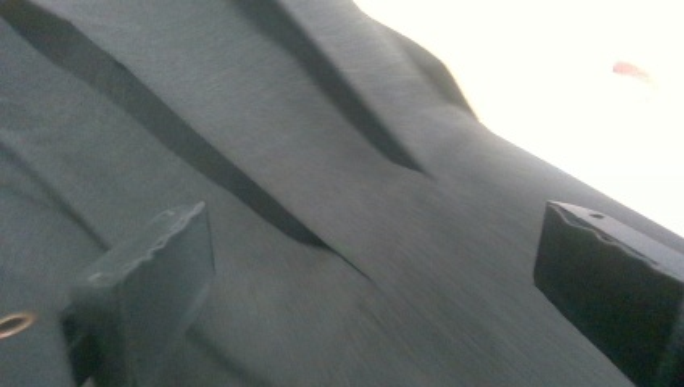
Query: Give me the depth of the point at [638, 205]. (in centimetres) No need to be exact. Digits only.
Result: 21
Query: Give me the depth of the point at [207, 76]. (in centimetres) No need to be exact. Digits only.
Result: 23
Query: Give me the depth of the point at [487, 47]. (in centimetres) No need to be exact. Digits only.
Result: 27
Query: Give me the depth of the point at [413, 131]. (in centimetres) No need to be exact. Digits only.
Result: 23
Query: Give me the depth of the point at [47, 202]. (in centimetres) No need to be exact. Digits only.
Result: 19
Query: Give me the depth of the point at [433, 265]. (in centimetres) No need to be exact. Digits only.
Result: 19
